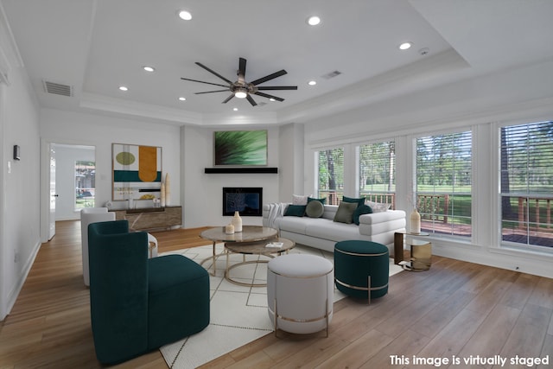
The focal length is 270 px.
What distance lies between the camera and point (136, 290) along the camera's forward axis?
1.77 m

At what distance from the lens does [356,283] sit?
2.65m

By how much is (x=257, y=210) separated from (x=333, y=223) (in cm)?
300

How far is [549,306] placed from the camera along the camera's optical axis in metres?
2.56

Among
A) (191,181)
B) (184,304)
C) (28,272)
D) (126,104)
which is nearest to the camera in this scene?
(184,304)

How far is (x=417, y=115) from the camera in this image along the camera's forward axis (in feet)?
15.0

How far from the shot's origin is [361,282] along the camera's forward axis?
2.64 meters

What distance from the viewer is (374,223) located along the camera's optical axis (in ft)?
12.7

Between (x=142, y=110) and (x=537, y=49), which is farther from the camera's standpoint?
(x=142, y=110)

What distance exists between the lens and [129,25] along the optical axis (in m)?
3.02

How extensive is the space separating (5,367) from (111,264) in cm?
98

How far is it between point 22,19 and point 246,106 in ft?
13.6

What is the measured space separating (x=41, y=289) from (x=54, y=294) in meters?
0.29

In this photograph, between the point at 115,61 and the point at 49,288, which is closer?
the point at 49,288

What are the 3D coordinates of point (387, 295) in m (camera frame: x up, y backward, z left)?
(-1.17, -2.80, -1.16)

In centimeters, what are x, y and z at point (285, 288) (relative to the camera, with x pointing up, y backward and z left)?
(-78, -202, -7)

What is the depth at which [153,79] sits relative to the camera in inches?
180

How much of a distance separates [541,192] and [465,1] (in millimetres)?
2719

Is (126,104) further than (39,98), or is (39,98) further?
(126,104)

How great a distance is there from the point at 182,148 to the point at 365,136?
454 cm

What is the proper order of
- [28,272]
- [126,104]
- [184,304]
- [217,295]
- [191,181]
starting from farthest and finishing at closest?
1. [191,181]
2. [126,104]
3. [28,272]
4. [217,295]
5. [184,304]

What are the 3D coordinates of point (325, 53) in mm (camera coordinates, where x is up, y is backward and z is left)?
(1805, -3688, -671)

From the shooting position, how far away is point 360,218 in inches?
154
